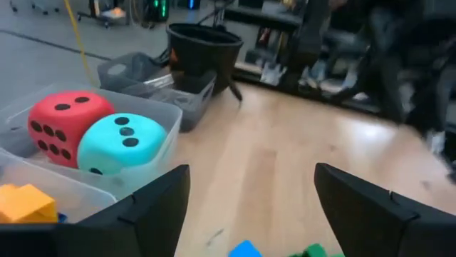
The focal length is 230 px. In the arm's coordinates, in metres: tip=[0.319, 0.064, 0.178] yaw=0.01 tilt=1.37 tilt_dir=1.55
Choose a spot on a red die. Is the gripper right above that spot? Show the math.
Red die: pixel (63, 128)
Where the gripper would land: below the picture
Offset right in the picture ≈ -0.195 m
Offset up in the picture ≈ 0.149 m
Picture right, in the arm's axes = (cos(yaw), sin(yaw)) = (cos(0.01), sin(0.01)) = (1.000, 0.010)
Picture up, in the arm's axes = (-sin(yaw), cos(yaw)) = (-0.010, 1.000)
Move = offset right * picture right + offset up * picture up = -0.195 * (1.000, 0.010) + 0.149 * (-0.010, 1.000) = (-0.196, 0.147) m
Target = tip + move = (0.319, 0.064) + (-0.196, 0.147) = (0.123, 0.211) m
Distance to move = sqrt((-0.196)^2 + 0.147^2) = 0.245 m
Lined up (within 0.02 m)? 0.245 >= 0.02, so no
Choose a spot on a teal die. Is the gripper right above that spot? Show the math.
Teal die: pixel (121, 143)
Where the gripper would land: below the picture
Offset right in the picture ≈ -0.117 m
Offset up in the picture ≈ 0.126 m
Picture right, in the arm's axes = (cos(yaw), sin(yaw)) = (cos(0.01), sin(0.01)) = (1.000, 0.010)
Picture up, in the arm's axes = (-sin(yaw), cos(yaw)) = (-0.010, 1.000)
Move = offset right * picture right + offset up * picture up = -0.117 * (1.000, 0.010) + 0.126 * (-0.010, 1.000) = (-0.118, 0.125) m
Target = tip + move = (0.319, 0.064) + (-0.118, 0.125) = (0.201, 0.189) m
Distance to move = sqrt((-0.118)^2 + 0.125^2) = 0.172 m
Lined up (within 0.02 m)? 0.172 >= 0.02, so no
